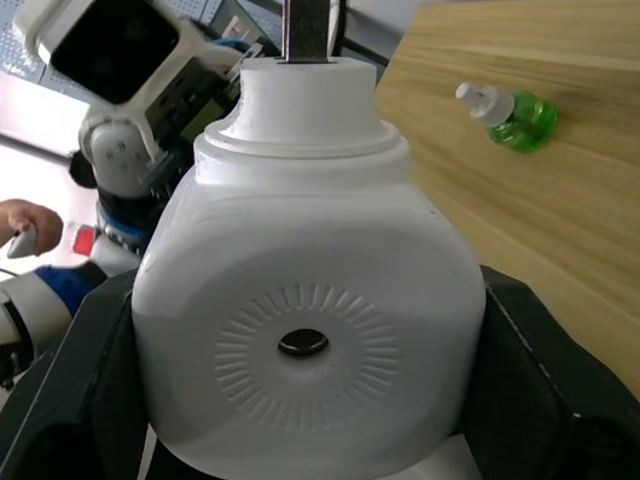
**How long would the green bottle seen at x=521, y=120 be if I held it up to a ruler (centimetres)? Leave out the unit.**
8.0

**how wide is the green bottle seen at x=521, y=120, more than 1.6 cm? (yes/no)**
yes

